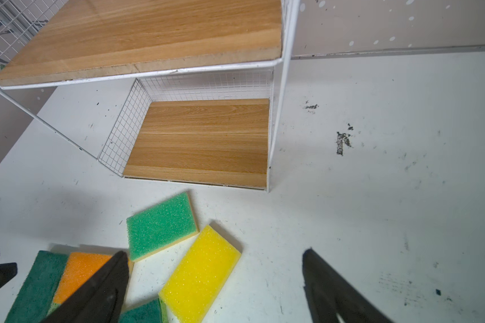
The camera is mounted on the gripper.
<question>Would a gripper starting at the right edge of the image have more or less risk of hitting the light green sponge seen at (163,225) than one at the left edge?</question>
<answer>less</answer>
<question>If the light green sponge seen at (163,225) were pushed directly away from the centre of the photo, which way would it move in the image, right or left?</question>
<answer>left</answer>
